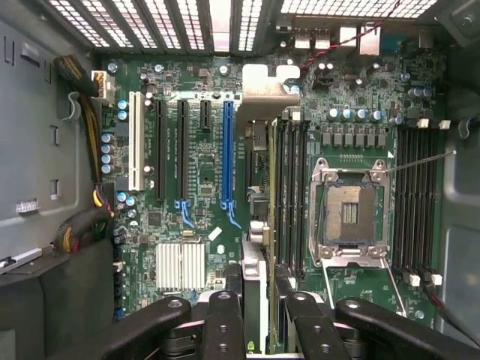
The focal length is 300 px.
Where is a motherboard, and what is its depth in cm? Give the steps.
Pixel: (192, 187)
Endpoints: (104, 179), (412, 188)
Apparent size = sqrt((412 - 104)^2 + (188 - 179)^2) = 308 px
Actual size: about 28.6 cm
Depth = focal length * actual size / apparent size = 300 * 28.6 / 308 = 27.9 cm
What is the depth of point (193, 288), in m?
0.268
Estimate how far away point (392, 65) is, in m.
0.275
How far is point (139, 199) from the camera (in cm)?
27.1
